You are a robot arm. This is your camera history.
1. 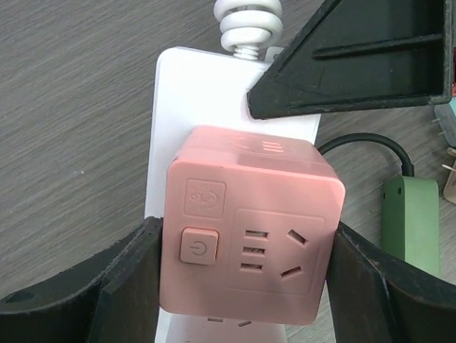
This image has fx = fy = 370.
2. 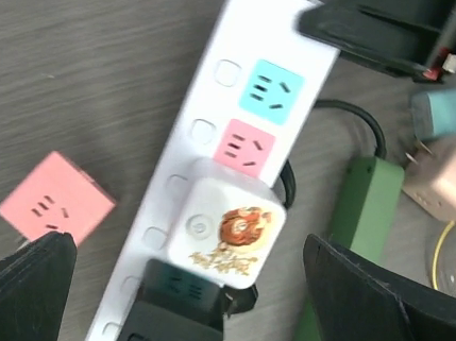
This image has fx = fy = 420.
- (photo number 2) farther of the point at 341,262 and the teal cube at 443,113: the teal cube at 443,113
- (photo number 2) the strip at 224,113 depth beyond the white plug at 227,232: 5 cm
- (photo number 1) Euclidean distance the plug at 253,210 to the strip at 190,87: 7 cm
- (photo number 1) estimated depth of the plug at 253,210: 12 cm
